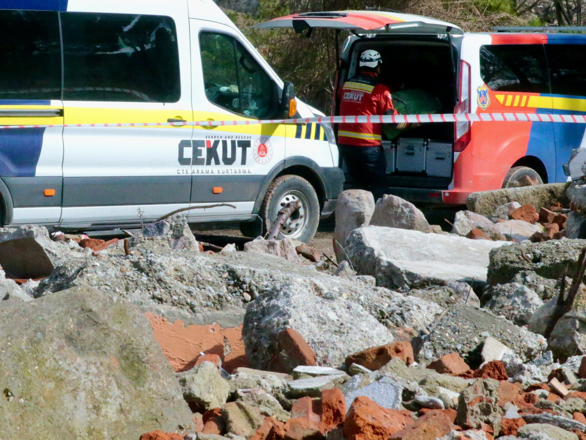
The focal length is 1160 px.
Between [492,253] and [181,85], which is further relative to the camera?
[181,85]

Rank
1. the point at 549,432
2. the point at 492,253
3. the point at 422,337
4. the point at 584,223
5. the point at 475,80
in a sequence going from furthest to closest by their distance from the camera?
the point at 475,80 > the point at 584,223 > the point at 492,253 > the point at 422,337 > the point at 549,432

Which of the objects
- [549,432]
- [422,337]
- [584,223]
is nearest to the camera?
[549,432]

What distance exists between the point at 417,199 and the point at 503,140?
1.00 meters

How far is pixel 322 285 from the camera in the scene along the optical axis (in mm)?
6097

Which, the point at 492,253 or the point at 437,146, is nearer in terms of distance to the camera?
the point at 492,253

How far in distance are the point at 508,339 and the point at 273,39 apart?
10.9 m

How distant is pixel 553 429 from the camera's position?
14.8 ft

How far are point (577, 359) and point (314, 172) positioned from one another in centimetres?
533

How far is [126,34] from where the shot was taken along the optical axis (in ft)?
29.1

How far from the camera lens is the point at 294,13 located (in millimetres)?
16304

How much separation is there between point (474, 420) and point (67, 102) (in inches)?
193

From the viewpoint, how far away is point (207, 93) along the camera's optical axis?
9.52m

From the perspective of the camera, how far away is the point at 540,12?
33.8 m

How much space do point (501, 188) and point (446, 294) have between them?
4717 millimetres

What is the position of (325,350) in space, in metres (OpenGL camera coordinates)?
(0.14, -0.58, -5.29)

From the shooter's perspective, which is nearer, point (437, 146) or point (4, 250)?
point (4, 250)

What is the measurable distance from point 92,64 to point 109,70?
0.16m

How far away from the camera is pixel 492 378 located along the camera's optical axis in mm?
5248

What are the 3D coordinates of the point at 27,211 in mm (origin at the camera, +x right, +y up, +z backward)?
(-1936, 56, -8352)

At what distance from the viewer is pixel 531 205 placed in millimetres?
10493

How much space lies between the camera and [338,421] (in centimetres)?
437

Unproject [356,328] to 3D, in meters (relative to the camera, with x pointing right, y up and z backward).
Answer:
(0.29, -0.50, -5.54)
